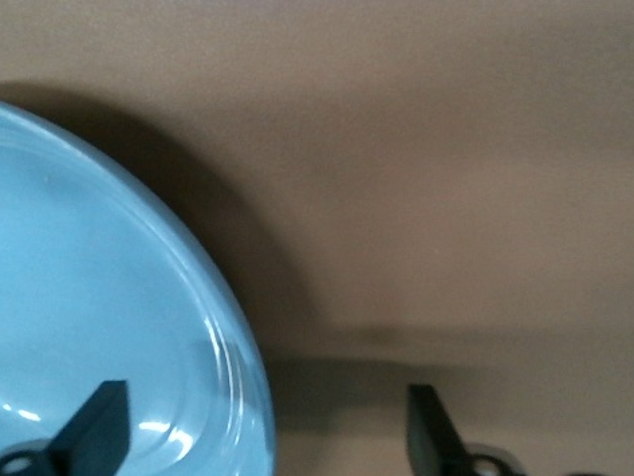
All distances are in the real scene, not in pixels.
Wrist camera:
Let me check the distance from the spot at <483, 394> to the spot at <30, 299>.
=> About 156 millimeters
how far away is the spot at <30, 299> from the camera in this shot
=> About 181 millimeters
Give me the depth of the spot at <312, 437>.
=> About 187 millimeters
